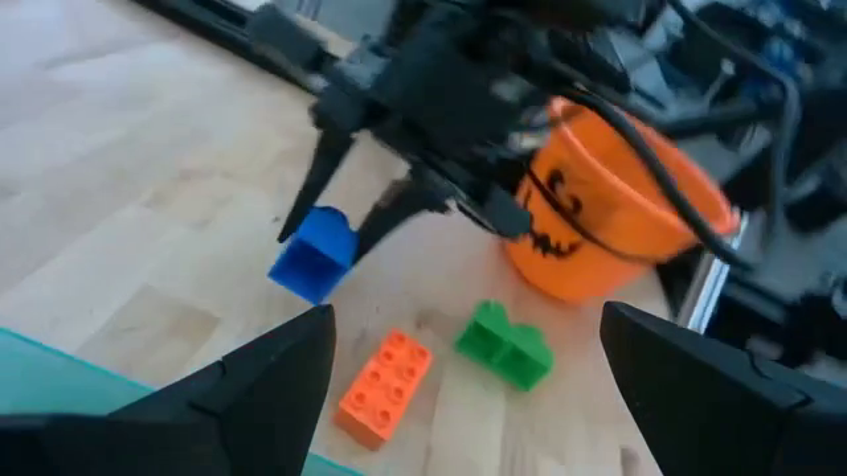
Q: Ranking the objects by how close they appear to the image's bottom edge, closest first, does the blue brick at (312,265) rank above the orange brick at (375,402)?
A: no
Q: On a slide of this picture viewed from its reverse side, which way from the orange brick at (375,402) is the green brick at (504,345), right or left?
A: left
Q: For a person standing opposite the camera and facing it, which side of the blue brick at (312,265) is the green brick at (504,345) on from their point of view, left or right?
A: left
